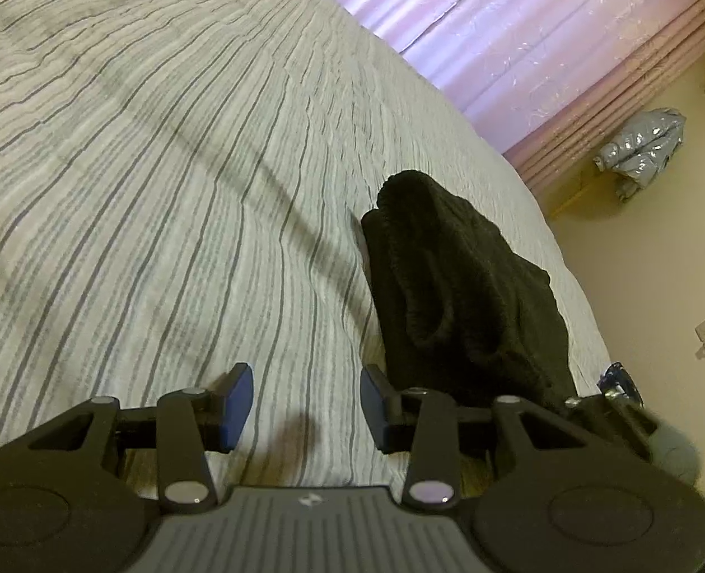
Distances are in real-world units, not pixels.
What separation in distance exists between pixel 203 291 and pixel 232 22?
16.16 inches

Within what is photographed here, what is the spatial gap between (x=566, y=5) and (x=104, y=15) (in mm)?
2227

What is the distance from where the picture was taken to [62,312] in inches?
4.58

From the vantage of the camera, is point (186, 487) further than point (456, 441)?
No

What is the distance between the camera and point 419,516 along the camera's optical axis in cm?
5.8

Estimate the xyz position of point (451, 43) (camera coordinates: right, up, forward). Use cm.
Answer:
(51.9, 118.1, 176.5)

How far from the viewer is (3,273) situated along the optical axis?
10.4 centimetres

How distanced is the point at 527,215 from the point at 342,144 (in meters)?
1.020

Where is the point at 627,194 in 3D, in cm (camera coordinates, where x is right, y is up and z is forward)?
(171.0, 53.6, 210.8)

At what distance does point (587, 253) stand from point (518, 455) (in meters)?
2.603

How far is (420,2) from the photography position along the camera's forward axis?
5.287ft

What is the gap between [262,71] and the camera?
1.101 feet

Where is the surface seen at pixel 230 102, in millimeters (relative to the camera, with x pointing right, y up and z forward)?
(-85, 132, 268)

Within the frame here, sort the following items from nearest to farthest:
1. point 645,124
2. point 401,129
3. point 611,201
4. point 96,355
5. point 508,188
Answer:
point 96,355
point 401,129
point 508,188
point 645,124
point 611,201

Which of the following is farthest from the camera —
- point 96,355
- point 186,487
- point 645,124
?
point 645,124

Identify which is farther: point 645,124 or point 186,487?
point 645,124

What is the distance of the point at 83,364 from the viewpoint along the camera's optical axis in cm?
11.5

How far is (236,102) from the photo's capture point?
0.903 ft

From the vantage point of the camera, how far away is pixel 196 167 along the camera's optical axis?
8.55 inches

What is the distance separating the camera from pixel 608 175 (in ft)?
7.209

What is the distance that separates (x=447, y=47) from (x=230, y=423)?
2.136 m

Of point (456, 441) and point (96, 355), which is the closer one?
point (456, 441)

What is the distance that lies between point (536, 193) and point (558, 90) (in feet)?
2.243
